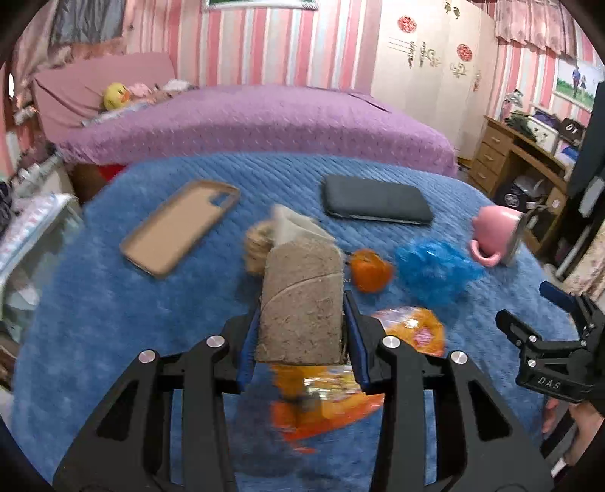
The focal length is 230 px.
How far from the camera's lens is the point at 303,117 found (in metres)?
0.822

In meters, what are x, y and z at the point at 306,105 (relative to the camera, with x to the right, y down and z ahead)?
(0.022, -0.637, 0.970)

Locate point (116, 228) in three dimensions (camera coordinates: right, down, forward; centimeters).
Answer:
(-21.9, -1.4, 21.1)

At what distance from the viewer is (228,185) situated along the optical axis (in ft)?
0.910

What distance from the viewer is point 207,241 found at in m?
0.220

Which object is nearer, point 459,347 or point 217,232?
point 459,347

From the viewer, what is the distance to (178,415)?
0.355 ft

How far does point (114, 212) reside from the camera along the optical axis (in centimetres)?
23.1

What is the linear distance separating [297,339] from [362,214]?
204mm

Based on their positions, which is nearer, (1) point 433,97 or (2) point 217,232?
(2) point 217,232

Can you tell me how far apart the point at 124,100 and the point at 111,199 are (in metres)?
1.605

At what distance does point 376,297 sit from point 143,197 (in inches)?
11.97

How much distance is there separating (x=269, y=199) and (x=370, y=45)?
2.487 meters

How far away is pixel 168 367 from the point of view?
2.47 inches

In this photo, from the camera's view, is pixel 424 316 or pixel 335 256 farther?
pixel 424 316

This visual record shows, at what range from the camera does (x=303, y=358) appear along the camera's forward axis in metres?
0.089

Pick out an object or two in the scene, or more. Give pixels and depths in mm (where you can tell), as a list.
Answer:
- orange peel [371,271]: 187 mm
- orange snack wrapper [333,401]: 125 mm
- crumpled blue plastic bag [434,268]: 172 mm
- blue quilted table [94,322]
- tan phone case [181,223]: 231 mm
- purple bed [257,121]: 787 mm

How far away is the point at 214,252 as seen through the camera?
0.211m
